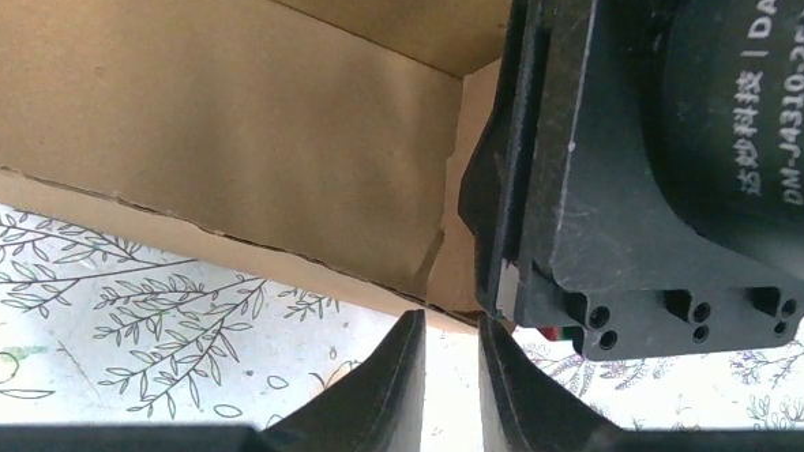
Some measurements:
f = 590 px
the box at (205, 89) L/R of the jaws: Left.
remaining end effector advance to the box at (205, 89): 3 inches.
